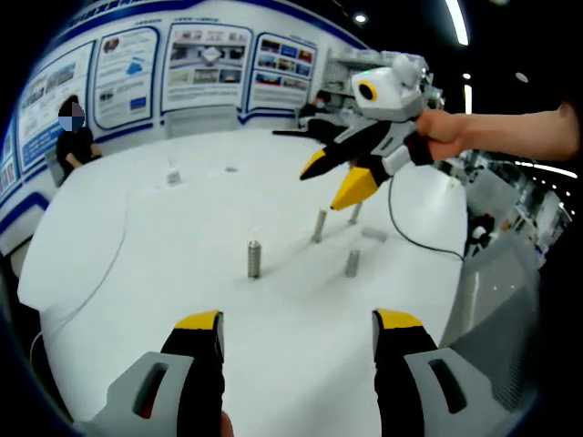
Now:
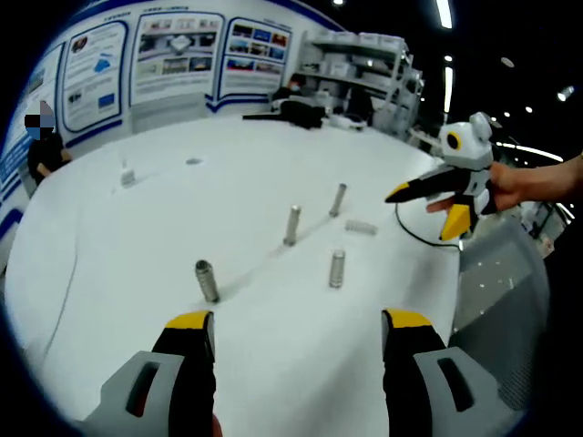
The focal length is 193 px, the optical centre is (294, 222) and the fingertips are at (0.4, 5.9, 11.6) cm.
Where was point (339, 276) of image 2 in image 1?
[354, 272]
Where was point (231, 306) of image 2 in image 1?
[263, 287]
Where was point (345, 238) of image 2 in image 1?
[361, 241]
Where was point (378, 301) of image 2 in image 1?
[383, 300]
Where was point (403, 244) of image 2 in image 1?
[408, 250]
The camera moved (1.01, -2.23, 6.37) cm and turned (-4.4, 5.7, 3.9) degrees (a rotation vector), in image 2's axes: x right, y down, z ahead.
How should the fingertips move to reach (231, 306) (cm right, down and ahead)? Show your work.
In image 1: (263, 287)
Lens distortion: too large to triangulate
Depth ≈ 17.5 cm
Right of the camera ≈ -6.4 cm
Down from the camera ≈ 8.5 cm
Offset = (right, down, depth) - fingertips = (-6.4, 8.5, 17.5) - (0.4, 5.9, 11.6) = (-6.8, 2.6, 5.9) cm
If I closed now, would that point be between the fingertips? no
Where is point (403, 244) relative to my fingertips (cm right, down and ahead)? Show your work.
In image 1: (408, 250)
Lens distortion: too large to triangulate
Depth ≈ 29.5 cm
Right of the camera ≈ 18.7 cm
Down from the camera ≈ 3.8 cm
Offset = (right, down, depth) - fingertips = (18.7, 3.8, 29.5) - (0.4, 5.9, 11.6) = (18.3, -2.1, 17.9) cm
If I closed now, would that point be between the fingertips? no
